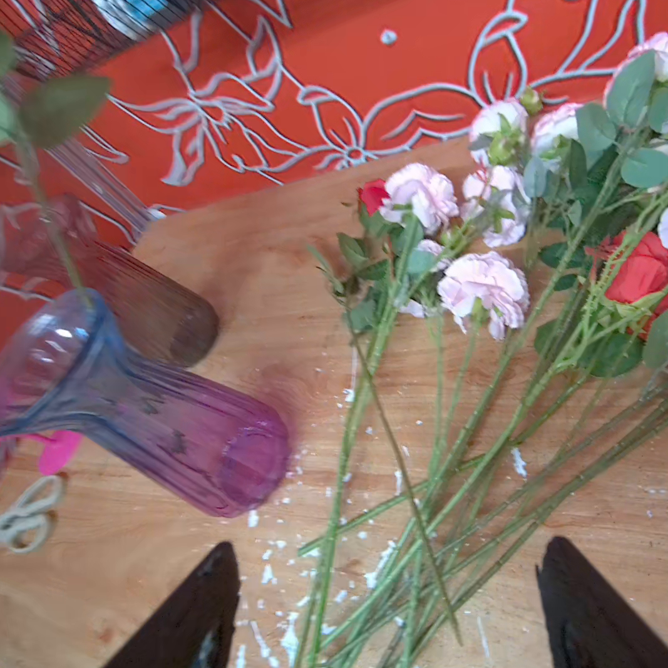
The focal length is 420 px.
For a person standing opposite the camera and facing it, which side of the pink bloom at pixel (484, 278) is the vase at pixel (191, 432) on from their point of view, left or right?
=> Right.
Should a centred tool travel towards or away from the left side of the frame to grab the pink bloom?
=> Away from.
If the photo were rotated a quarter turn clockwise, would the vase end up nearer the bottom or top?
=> Top.
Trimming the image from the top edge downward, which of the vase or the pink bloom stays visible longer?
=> The vase.
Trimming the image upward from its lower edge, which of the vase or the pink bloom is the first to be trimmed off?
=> The vase.
